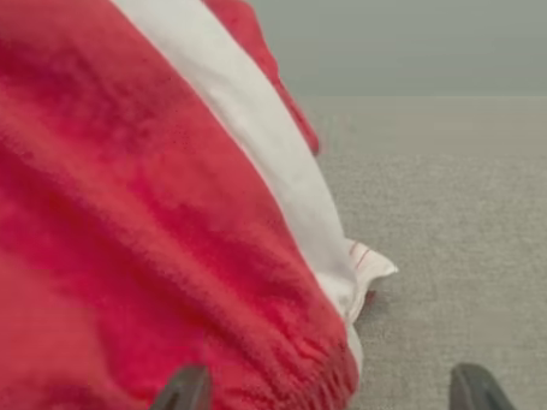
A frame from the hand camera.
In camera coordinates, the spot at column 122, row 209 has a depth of 11 centimeters.
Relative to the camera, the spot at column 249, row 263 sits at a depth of 11 centimeters.
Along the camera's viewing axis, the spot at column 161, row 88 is 12 centimeters out.
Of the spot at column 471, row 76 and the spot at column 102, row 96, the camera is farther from the spot at column 471, row 76.
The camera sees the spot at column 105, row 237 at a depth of 11 centimeters.
